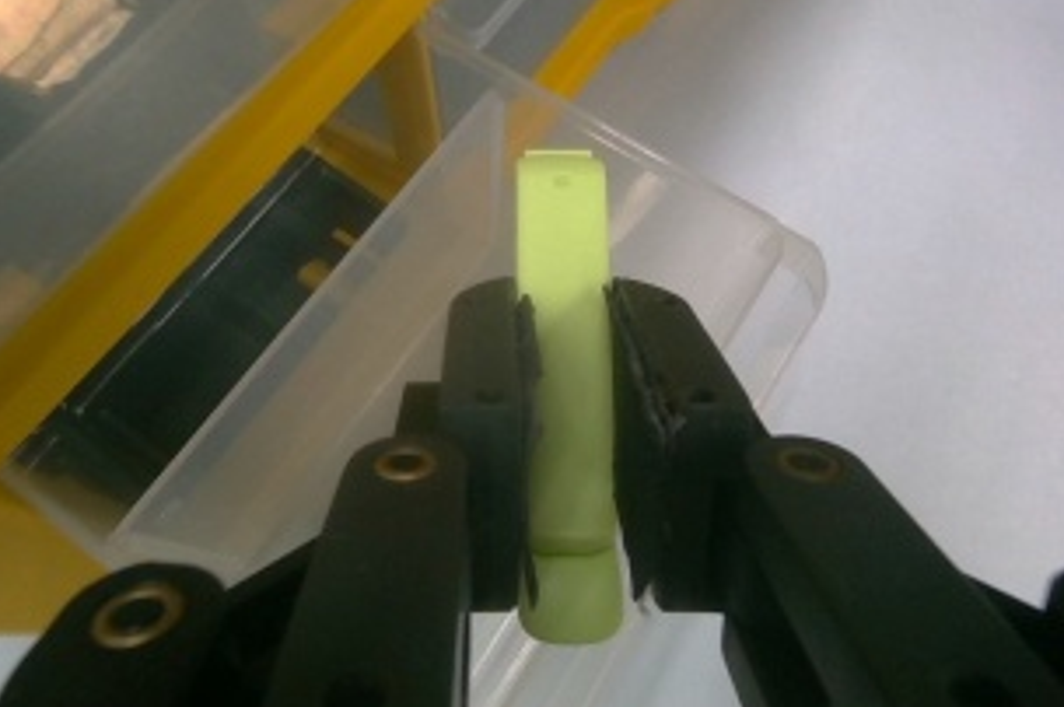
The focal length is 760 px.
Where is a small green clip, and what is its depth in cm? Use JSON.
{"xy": [565, 337], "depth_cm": 8.8}
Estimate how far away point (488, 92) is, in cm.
16.3
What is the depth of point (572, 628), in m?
0.080
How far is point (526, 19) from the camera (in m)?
0.234
